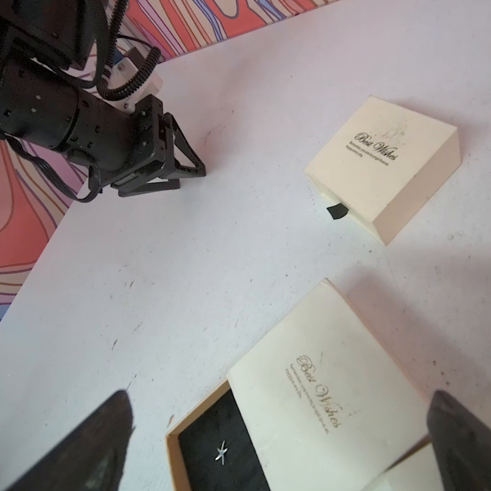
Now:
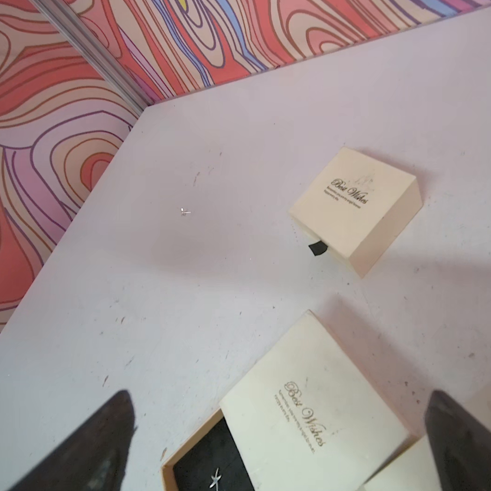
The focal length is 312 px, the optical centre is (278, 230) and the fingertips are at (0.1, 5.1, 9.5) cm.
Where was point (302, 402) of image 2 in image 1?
[316, 379]
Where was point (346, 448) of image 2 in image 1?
[365, 431]
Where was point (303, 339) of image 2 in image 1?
[318, 311]
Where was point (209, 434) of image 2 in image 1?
[215, 405]
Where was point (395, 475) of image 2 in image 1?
[422, 465]
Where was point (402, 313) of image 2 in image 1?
[432, 285]
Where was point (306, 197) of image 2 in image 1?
[326, 155]
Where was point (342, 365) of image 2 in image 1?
[361, 340]
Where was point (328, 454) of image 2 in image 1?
[344, 436]
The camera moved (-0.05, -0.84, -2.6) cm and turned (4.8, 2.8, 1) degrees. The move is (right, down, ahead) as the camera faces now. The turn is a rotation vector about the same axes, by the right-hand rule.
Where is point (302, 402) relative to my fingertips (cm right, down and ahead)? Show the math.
In image 1: (316, 379)
Lens distortion: small
Without the rotation = (316, 379) rotated by (-4.8, -2.8, -1) degrees = (305, 411)
Disparity in y = 411 - 402 = 9 px, too small to triangulate
Depth ~ 19.9 cm
Right of the camera ~ 1.6 cm
Down from the camera ~ 10.3 cm
Offset = (right, down, depth) - fingertips = (1.6, 10.3, 19.9) - (0.1, 5.1, 9.5) = (1.5, 5.2, 10.4) cm
Between the fingers? no
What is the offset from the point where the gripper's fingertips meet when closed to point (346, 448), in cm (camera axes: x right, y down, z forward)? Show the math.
In image 1: (365, 431)
Lens distortion: small, but non-square pixels can throw off triangulation
Depth ~ 17.6 cm
Right of the camera ~ 3.9 cm
Down from the camera ~ 11.5 cm
Offset = (right, down, depth) - fingertips = (3.9, 11.5, 17.6) - (0.1, 5.1, 9.5) = (3.8, 6.4, 8.1) cm
Between the fingers? no
